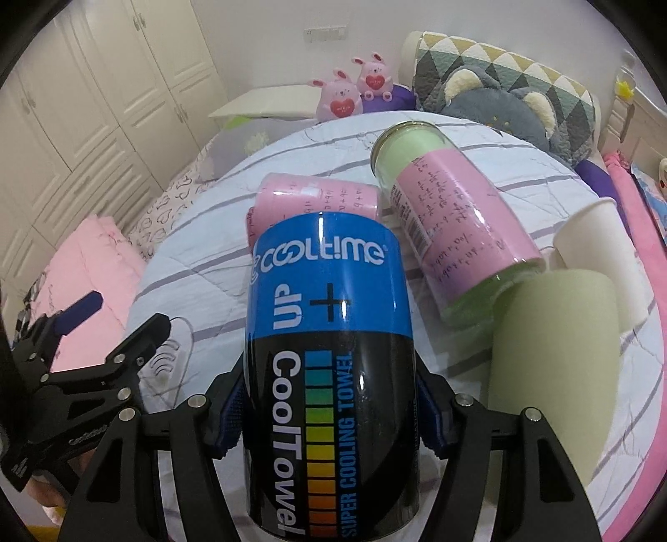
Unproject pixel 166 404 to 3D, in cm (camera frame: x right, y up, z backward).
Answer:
(-11.6, -8.4, -14.2)

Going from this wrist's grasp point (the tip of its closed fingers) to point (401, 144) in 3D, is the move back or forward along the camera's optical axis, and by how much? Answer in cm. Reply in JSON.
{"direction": "forward", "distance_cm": 2.0}

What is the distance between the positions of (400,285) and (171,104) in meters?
1.874

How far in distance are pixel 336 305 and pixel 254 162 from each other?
0.258 metres

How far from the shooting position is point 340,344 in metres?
0.070

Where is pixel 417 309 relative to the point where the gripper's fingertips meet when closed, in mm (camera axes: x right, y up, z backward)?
(54, 21, -25)

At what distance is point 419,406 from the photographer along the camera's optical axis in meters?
0.082

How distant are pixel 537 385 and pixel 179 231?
0.297m

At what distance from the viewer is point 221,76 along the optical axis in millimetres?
1260

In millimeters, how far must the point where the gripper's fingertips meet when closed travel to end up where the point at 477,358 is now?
89

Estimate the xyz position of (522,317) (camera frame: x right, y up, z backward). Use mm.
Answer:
(83, -14, -87)

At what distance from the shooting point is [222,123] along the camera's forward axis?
1155 mm

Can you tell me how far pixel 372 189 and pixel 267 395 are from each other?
119 millimetres

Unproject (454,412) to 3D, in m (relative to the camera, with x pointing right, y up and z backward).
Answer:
(0.039, -0.040, -0.067)

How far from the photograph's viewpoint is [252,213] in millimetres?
132

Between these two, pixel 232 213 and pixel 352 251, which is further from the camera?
pixel 232 213

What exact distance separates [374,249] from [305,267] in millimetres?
25

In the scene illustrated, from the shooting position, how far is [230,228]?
0.214 m

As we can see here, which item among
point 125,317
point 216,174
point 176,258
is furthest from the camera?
point 216,174

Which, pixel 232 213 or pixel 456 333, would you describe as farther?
pixel 232 213

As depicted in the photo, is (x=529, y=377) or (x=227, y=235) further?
(x=227, y=235)

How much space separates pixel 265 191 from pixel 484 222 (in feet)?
0.377

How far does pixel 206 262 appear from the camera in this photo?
7.81 inches

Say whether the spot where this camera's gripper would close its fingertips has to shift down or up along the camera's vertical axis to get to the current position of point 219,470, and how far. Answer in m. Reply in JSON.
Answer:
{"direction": "down", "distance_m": 0.076}

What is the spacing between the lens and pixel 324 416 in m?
0.062

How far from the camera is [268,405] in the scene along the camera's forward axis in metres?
0.067

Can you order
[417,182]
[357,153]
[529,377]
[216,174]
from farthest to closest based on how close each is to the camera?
1. [216,174]
2. [357,153]
3. [417,182]
4. [529,377]
